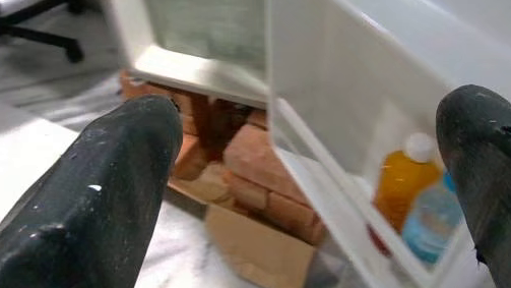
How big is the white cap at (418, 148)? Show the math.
Real size ≈ 3.0 cm
Opposite edges: (415, 160), (423, 133)
Size in the image = √((423 − 415)² + (160 − 133)²) = 28 px
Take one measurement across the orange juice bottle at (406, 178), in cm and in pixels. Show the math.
Real size ≈ 5.1 cm
Opposite edges: (384, 162), (422, 189)
Size in the image = √((422 − 384)² + (189 − 162)²) = 47 px
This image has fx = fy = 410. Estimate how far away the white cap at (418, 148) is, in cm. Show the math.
Distance = focal length × real size ÷ size in the image = 410 × 3.0 ÷ 28 = 43.9 cm
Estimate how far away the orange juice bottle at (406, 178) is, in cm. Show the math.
Distance = focal length × real size ÷ size in the image = 410 × 5.1 ÷ 47 = 44.5 cm
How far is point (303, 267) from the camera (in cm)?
78.1
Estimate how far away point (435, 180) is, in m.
0.431
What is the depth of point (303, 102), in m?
0.624
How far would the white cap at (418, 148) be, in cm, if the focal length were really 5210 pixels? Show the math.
Distance = focal length × real size ÷ size in the image = 5210 × 3.0 ÷ 28 = 558.2 cm
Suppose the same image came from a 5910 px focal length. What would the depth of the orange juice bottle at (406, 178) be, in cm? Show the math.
Distance = focal length × real size ÷ size in the image = 5910 × 5.1 ÷ 47 = 641.3 cm
